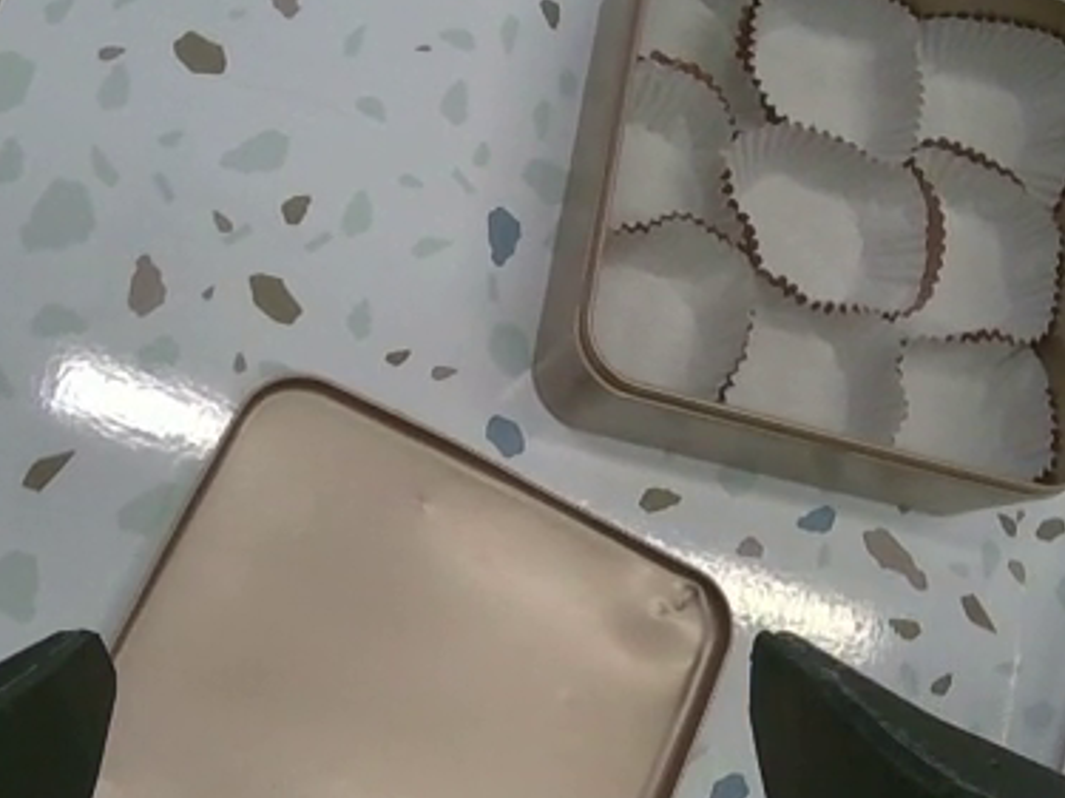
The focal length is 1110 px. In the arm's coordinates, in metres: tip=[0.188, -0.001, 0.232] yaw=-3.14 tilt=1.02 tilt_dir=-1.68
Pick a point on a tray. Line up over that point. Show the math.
Tray: at (416, 688)
Going straight down, the gripper lands at: (331, 653)
Gap right in the image: about 0.028 m
Gap up in the image: about -0.011 m
Image right, in the arm's axes = (cos(yaw), sin(yaw)) = (cos(-3.14), sin(-3.14)) = (-1.000, -0.002)
Image up, in the arm's axes = (-sin(yaw), cos(yaw)) = (0.002, -1.000)
Move = gap right * image right + gap up * image up = 0.028 * (-1.000, -0.002) + (-0.011) * (0.002, -1.000) = (-0.028, 0.011) m
New position = tip + move = (0.188, -0.001) + (-0.028, 0.011) = (0.160, 0.010) m
Length of the move = sqrt((-0.028)^2 + 0.011^2) = 0.030 m
Lined up already (within 0.02 m)? 0.030 >= 0.02, so no
